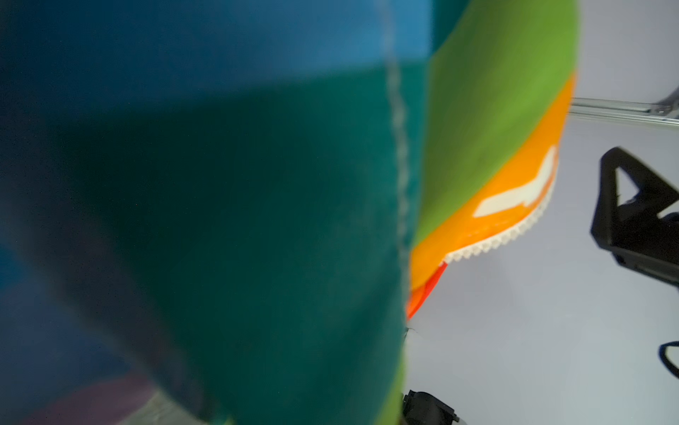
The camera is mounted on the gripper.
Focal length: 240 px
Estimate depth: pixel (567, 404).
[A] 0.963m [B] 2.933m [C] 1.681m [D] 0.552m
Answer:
D
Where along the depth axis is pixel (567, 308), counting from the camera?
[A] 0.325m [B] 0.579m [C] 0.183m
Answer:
B
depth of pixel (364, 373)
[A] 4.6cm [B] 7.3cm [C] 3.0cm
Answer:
B
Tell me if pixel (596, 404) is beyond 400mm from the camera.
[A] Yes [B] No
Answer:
A
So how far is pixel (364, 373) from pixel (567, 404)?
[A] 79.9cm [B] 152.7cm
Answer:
A
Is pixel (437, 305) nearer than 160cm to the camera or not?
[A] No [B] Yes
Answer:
B
